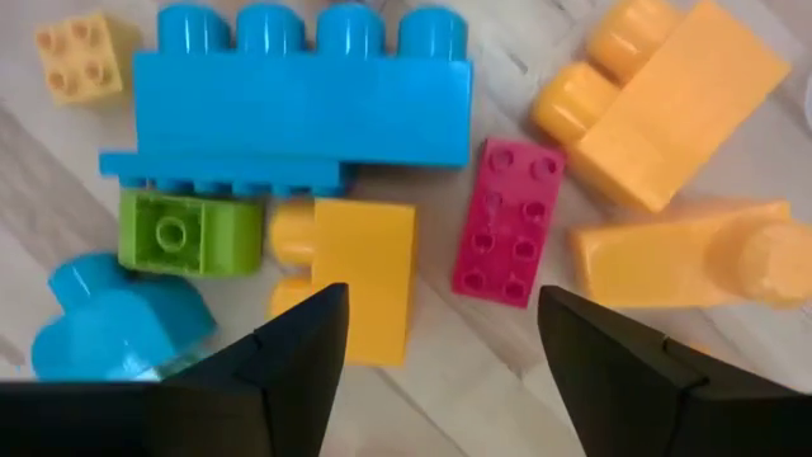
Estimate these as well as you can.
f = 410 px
Q1. With pixel x growing to the right, is the gripper's x-coordinate smaller or larger than the green block at x=178, y=235's in the camera image?
A. smaller
B. larger
A1. B.

Q2. A crop window starts centred on the image; to bring it closer to the green block at x=178, y=235, should it slide right or left?
A. left
B. right
A2. A.

Q3. Discarding the one that sits higher in the picture, which of the long blue block at x=305, y=94 or the magenta brick at x=508, y=222 is kept?
A. the magenta brick
B. the long blue block
A3. A.

Q4. If this camera image were flipped horizontally twice, which side of the long blue block at x=305, y=94 would the magenta brick at x=508, y=222 be on: right or left?
A. right
B. left
A4. A.

Q5. Which piece, left or right, would the magenta brick at x=508, y=222 land in if the picture were sliced top to bottom at a point between the magenta brick at x=508, y=222 and the long blue block at x=305, y=94?
A. right
B. left
A5. A.

